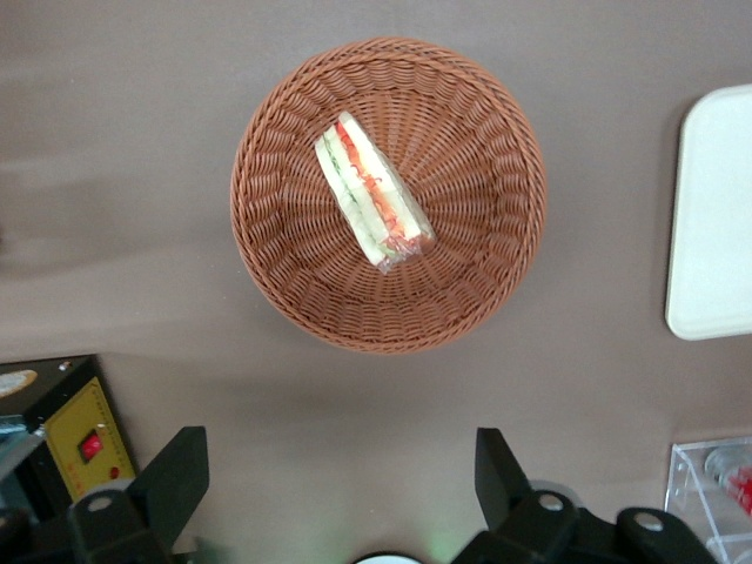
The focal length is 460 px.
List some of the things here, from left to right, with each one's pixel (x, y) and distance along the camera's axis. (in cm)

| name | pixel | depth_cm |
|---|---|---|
| black and yellow machine | [62, 437] | 46.6 |
| wrapped sandwich | [388, 225] | 35.7 |
| brown wicker basket | [464, 147] | 44.0 |
| clear plastic container | [707, 488] | 59.0 |
| white plastic tray | [710, 286] | 50.7 |

